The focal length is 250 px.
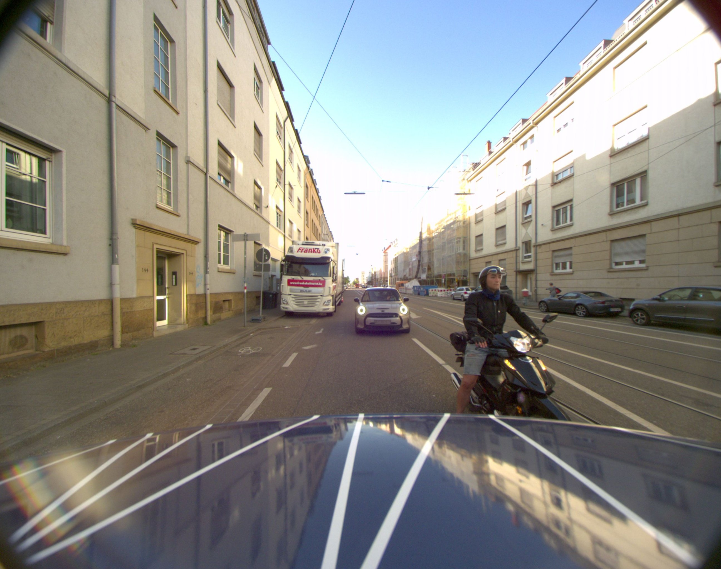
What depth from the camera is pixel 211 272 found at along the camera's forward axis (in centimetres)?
954

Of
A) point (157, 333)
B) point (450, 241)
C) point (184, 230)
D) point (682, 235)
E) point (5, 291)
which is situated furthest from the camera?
point (450, 241)

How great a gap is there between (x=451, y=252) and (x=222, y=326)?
33.9m

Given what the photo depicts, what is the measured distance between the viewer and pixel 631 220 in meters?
13.3

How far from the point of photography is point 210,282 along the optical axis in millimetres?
9510

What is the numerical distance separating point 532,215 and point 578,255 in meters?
5.94

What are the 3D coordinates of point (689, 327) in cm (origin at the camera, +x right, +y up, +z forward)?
(1074, -130, 831)

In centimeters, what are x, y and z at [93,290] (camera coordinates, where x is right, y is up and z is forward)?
(-549, -6, 518)

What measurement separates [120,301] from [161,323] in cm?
265

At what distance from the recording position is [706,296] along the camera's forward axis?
26.1 ft

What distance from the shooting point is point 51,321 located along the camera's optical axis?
4.42 m

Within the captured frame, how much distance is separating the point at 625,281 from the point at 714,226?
3987 mm

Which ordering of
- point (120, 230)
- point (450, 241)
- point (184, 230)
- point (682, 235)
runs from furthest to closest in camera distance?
1. point (450, 241)
2. point (682, 235)
3. point (184, 230)
4. point (120, 230)

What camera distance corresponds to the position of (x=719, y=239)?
10.2 metres

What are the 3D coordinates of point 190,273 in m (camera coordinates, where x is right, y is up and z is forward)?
(-5.61, 0.46, 8.31)

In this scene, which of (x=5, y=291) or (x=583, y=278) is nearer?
(x=5, y=291)

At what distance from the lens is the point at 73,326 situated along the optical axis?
4.77 m

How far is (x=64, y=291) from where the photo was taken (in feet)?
15.3

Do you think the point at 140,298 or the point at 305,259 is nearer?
the point at 140,298

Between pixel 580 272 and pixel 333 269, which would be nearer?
pixel 333 269

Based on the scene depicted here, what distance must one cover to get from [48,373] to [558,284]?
23.7 m

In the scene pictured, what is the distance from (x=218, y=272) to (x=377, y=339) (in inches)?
270

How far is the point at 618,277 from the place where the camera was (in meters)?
14.0
